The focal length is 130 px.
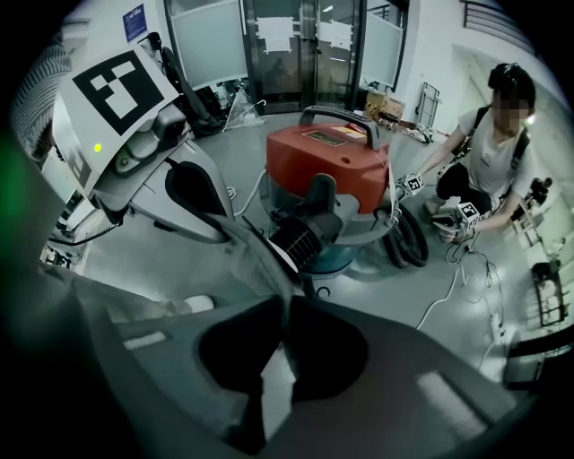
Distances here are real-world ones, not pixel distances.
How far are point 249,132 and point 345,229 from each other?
5.474 ft

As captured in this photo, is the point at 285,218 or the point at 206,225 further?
the point at 285,218

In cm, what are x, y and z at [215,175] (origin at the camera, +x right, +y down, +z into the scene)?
(-8.1, -6.1, 13.7)

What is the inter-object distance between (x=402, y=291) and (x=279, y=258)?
60.6 centimetres

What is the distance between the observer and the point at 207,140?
1337 mm

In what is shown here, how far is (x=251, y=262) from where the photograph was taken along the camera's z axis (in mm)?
138

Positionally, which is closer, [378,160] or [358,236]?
[378,160]

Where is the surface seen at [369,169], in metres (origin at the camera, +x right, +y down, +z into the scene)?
(0.100, -0.072, 0.144)

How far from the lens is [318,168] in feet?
0.469

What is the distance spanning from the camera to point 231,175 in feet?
2.845

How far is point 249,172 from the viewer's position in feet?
2.852

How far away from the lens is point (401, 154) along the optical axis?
1.070 m

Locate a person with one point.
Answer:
[484, 134]

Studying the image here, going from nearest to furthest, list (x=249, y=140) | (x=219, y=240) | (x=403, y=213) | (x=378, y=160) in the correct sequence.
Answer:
(x=219, y=240) < (x=378, y=160) < (x=403, y=213) < (x=249, y=140)

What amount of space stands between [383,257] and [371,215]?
446 mm

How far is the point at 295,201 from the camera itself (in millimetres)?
192

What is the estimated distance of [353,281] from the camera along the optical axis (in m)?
0.464

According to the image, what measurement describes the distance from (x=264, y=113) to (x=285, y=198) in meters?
2.360
